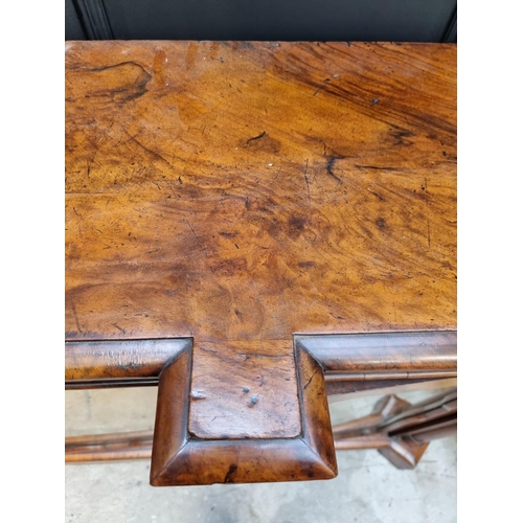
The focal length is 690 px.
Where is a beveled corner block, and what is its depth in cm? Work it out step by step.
Pixel: (241, 451)
Edges: (155, 436), (331, 432)
Apparent span = sqrt((331 - 155)**2 + (436 - 432)**2) = 176 px
Physical span ~ 15.2 cm
Distance = focal length * physical span / apparent span = 690 * 15.2 / 176 = 59.6 cm
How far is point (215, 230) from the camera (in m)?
0.681
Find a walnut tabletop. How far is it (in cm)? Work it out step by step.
Pixel: (257, 239)
Edges: (191, 483), (308, 44)
Apparent span = sqrt((308 - 191)**2 + (483 - 44)**2) = 454 px
Physical span ~ 45.2 cm
Distance = focal length * physical span / apparent span = 690 * 45.2 / 454 = 68.7 cm
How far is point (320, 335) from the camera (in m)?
0.644
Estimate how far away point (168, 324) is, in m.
0.642
